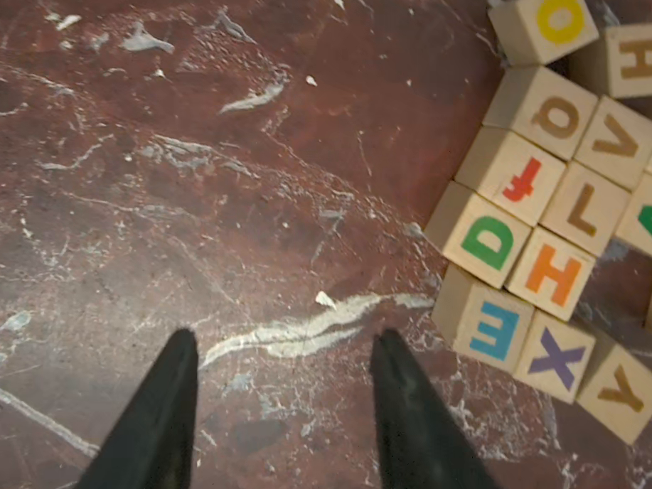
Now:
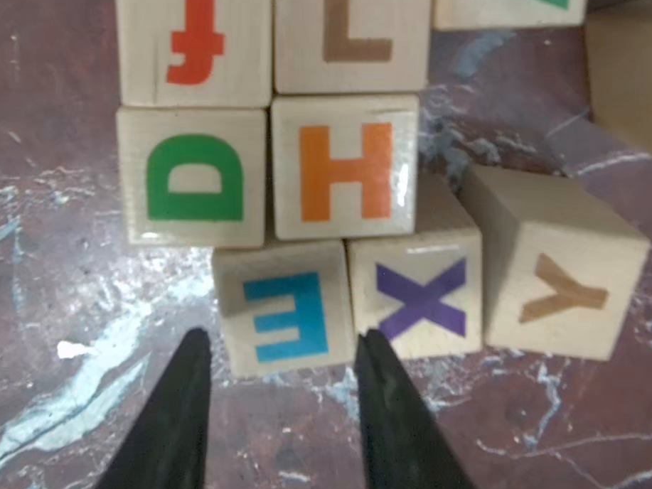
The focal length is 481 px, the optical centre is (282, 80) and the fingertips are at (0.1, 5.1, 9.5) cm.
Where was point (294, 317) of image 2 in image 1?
[497, 332]
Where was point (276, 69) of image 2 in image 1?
[546, 214]
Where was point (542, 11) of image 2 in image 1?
out of view
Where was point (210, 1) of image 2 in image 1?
[534, 172]
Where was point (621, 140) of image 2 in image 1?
out of view
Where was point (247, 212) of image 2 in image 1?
[503, 268]
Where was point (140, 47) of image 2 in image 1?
[498, 173]
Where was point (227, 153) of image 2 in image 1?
[509, 237]
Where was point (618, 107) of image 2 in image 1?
out of view
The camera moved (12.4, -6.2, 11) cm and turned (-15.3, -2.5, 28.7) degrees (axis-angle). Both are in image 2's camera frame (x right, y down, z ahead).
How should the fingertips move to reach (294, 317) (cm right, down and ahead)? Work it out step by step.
Same point in image 1: (497, 332)
Lens distortion: small
With the camera's turn undone = (497, 332) rotated by (15.3, 2.5, -28.7) degrees = (568, 66)
Shift in x = 568 - 294 = 274 px
Pixels from centre = 568 - 282 = 286 px
Depth = (focal length × move right - pixels from centre × move ahead) / shift = (481 × 12.4 - 286 × 11) / 274 = (5964.4 - 3146) / 274 = 2818.4 / 274 = 10.3 cm
Right of the camera ≈ 0.3 cm
Down from the camera ≈ 4.8 cm
Offset = (right, down, depth) - fingertips = (0.3, 4.8, 10.3) - (0.1, 5.1, 9.5) = (0.2, -0.3, 0.8) cm
Would the fingertips close on that exact spot? maybe
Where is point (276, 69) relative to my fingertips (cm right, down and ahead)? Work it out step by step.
Same point in image 1: (546, 214)
Lens distortion: small
With the camera's turn undone = (546, 214) rotated by (15.3, 2.5, -28.7) degrees = (574, -61)
Shift in x = 574 - 276 = 298 px
Pixels from centre = 574 - 282 = 292 px
Depth = (focal length × move right - pixels from centre × move ahead) / shift = (481 × 12.4 - 292 × 11) / 298 = (5964.4 - 3212) / 298 = 2752.4 / 298 = 9.2 cm
Right of the camera = (x - centre x) × depth / focal length = (276 - 282) × 9.2 / 481 = -0.1 cm
Down from the camera = (y - centre y) × depth / focal length = (69 - 80) × 9.2 / 481 = -0.2 cm
Offset = (right, down, depth) - fingertips = (-0.1, -0.2, 9.2) - (0.1, 5.1, 9.5) = (-0.2, -5.3, -0.3) cm
Would the fingertips close on that exact spot? no
